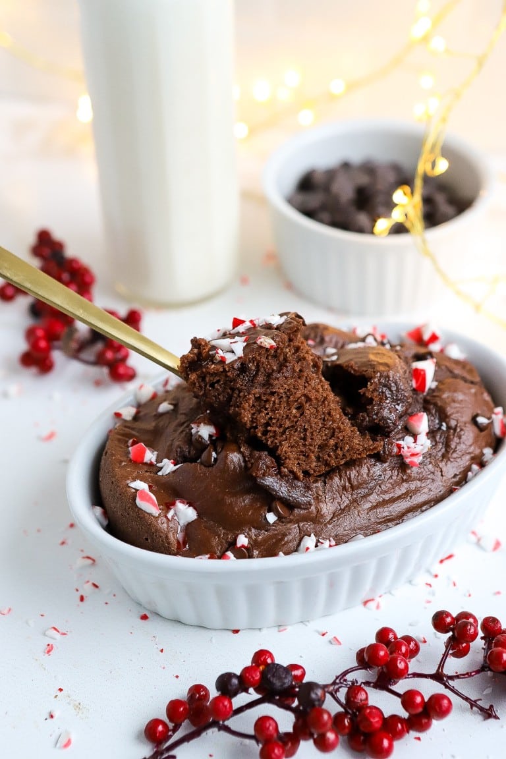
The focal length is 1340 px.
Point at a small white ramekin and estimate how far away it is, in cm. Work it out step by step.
Pixel: (372, 255)
Endpoints: (270, 205), (477, 238)
Apparent size = √((477 - 270)² + (238 - 205)²) = 210 px
Actual size ≈ 8.5 cm
Distance = focal length × actual size / apparent size = 1340 × 8.5 / 210 = 54.2 cm
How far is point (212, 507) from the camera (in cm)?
41.4
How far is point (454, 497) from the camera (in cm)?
41.7
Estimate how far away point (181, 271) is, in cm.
53.7
